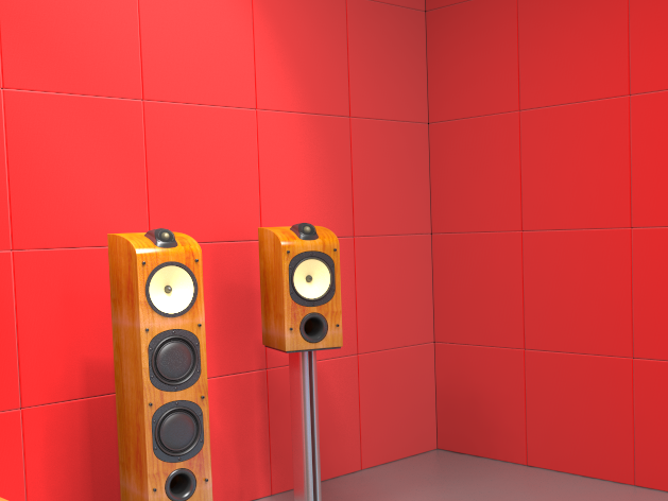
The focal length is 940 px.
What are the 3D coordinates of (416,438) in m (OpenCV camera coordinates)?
(0.38, 0.86, 4.24)

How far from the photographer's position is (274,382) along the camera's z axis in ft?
12.0

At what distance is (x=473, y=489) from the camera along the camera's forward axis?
3637mm

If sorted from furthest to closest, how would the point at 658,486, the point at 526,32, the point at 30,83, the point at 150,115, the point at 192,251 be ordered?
the point at 526,32 > the point at 658,486 > the point at 150,115 > the point at 30,83 > the point at 192,251

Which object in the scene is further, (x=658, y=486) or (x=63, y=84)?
(x=658, y=486)

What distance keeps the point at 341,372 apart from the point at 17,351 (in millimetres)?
1421

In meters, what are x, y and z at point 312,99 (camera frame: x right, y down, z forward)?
(-0.09, -0.61, 3.82)

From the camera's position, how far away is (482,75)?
408 centimetres

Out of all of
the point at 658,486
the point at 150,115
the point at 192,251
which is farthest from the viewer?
the point at 658,486

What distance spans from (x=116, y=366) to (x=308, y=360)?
635 mm

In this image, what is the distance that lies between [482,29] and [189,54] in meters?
1.35

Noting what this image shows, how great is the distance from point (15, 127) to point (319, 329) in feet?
3.78

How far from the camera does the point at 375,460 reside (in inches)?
160

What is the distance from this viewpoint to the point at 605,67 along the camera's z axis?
365 cm

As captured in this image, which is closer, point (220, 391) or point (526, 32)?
point (220, 391)

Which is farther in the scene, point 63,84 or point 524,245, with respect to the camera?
point 524,245

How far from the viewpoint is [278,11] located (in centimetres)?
370

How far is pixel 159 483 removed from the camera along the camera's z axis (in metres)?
2.70

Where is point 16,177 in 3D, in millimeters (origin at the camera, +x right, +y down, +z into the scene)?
(-993, -226, 2961)

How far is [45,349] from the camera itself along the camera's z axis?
3.01 metres

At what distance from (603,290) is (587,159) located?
1.69 ft

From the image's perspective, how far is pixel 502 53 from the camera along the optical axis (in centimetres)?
400

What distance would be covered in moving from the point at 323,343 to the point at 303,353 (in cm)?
8
